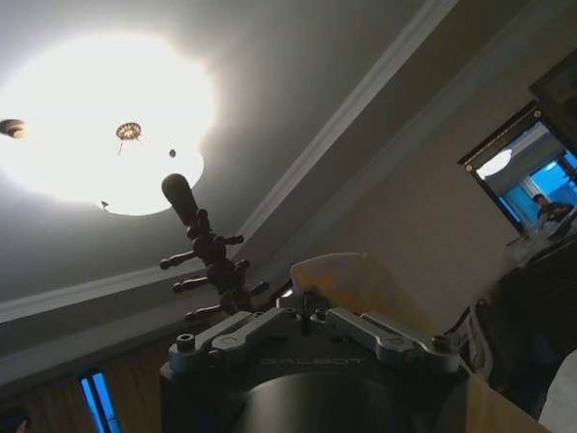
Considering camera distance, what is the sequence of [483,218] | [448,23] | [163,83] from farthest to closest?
[483,218], [448,23], [163,83]

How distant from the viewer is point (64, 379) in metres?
4.178

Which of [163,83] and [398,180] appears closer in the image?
[163,83]

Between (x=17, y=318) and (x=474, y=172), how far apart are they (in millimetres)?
3991

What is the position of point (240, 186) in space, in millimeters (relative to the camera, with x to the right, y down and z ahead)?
(-423, -261, 3337)

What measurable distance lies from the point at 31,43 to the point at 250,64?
107.9 cm

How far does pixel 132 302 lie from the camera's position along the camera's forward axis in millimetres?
3936

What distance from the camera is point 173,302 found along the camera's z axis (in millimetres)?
4700

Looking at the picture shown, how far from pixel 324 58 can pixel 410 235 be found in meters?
2.206

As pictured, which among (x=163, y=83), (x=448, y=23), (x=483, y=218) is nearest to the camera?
(x=163, y=83)

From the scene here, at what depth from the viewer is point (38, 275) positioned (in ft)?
9.344

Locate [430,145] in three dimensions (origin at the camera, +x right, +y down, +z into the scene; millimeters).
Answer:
(1365, -682, 3686)

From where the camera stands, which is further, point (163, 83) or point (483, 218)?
point (483, 218)

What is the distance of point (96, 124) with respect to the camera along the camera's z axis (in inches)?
75.79

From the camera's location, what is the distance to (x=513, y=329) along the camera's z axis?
304.3 centimetres

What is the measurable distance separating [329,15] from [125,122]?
4.226 ft

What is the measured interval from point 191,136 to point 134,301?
232.2cm

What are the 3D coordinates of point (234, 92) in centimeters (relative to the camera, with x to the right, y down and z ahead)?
(-32.4, -74.5, 227.2)

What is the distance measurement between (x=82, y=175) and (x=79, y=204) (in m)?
0.309

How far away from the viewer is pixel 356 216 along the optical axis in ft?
14.423

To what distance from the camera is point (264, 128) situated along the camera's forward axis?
2758mm

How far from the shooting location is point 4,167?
1.862 m
